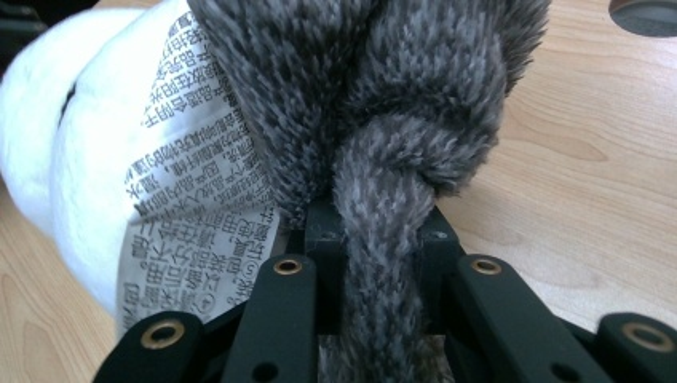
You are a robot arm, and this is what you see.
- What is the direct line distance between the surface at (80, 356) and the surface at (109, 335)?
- 0.022 m
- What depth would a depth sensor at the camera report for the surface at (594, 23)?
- 0.203 m
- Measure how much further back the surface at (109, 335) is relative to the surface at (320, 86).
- 0.136 m
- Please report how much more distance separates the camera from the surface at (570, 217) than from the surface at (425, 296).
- 0.086 m
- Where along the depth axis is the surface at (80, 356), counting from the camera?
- 0.215 m
